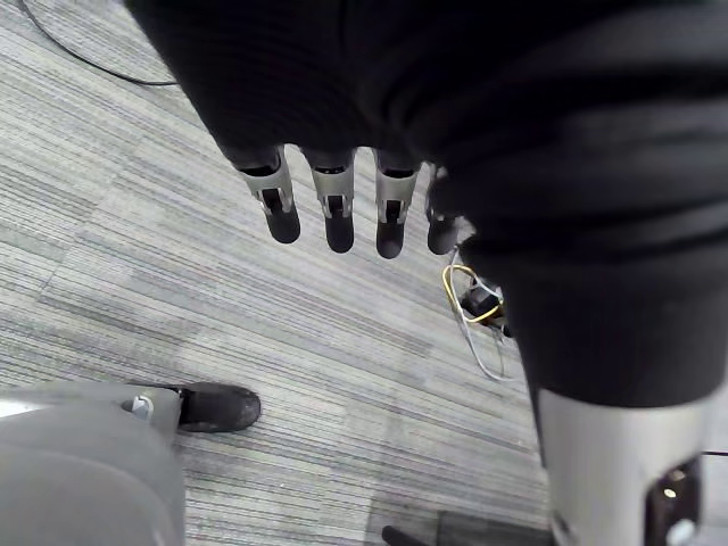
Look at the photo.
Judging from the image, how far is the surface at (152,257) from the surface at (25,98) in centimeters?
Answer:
30.4
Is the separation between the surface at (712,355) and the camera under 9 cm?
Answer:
yes
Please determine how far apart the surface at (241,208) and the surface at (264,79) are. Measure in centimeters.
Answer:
60.3
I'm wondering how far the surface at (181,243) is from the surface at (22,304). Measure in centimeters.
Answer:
20.7
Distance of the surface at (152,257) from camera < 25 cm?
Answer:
no
